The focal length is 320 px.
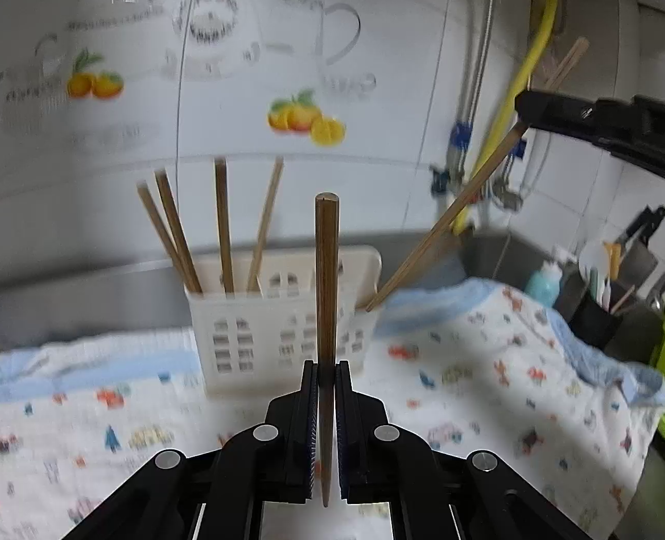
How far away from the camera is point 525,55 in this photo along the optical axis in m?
0.415

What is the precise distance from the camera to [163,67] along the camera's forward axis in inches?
9.35

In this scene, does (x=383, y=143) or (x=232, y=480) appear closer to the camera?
(x=232, y=480)

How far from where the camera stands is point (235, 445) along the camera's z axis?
2.77 inches

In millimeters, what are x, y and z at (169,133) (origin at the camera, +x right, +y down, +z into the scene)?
(-169, -146, 278)

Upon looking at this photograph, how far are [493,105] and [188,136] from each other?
0.476 meters

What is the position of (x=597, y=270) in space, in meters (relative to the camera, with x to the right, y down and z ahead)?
(0.507, -0.010, 0.451)

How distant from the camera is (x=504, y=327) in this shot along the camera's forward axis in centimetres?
50.6

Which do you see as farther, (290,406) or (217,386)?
(217,386)

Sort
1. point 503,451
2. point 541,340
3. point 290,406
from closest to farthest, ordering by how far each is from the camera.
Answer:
point 290,406
point 503,451
point 541,340

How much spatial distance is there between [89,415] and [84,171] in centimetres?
26.4

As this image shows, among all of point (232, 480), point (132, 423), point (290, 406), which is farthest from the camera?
point (132, 423)

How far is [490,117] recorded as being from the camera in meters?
0.452

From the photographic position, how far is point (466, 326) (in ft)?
1.620

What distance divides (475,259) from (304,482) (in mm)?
621

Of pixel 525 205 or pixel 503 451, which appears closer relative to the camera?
pixel 503 451

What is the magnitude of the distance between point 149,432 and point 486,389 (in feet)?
1.367

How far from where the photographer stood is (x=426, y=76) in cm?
37.3

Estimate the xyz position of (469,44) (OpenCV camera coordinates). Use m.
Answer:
(0.212, -0.354, 0.366)

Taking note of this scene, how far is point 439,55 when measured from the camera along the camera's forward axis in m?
0.361

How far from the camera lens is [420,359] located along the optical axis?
1.356 feet

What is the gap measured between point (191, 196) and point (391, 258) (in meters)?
0.303

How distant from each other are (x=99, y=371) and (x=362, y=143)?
439mm
